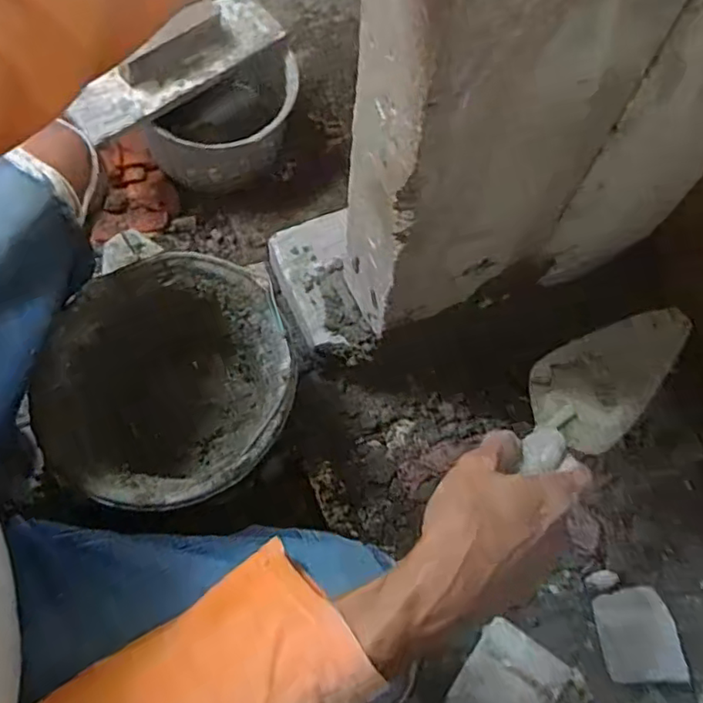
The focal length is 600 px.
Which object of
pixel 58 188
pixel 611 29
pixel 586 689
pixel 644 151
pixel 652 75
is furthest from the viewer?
pixel 586 689

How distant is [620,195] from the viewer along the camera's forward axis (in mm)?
646

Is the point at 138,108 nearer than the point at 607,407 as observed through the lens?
No

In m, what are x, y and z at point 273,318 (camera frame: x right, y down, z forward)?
(-0.086, -0.036, 0.643)

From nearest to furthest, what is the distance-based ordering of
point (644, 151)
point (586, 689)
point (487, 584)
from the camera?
point (487, 584), point (644, 151), point (586, 689)

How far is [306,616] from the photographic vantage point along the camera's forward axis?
0.338 meters

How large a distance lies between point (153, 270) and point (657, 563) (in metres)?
0.657

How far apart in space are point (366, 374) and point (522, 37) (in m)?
0.483

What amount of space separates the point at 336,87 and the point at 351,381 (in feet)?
1.862

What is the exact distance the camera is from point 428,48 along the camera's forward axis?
0.348 m

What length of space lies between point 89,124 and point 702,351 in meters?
0.802

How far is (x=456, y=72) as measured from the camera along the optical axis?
36.6 cm

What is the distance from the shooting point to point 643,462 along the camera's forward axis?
2.399ft

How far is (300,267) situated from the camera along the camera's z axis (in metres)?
0.766

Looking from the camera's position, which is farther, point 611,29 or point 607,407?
point 607,407

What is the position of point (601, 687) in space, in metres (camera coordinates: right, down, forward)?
(0.271, 0.365, 0.672)

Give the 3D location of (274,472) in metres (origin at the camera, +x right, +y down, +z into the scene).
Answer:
(-0.098, 0.151, 0.746)

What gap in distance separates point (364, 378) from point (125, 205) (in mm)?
469

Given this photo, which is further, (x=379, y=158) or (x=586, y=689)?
(x=586, y=689)

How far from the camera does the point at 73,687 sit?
1.081ft

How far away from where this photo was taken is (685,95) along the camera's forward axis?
54.1 centimetres

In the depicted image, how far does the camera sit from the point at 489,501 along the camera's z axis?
0.368 m

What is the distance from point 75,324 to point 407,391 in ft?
1.330
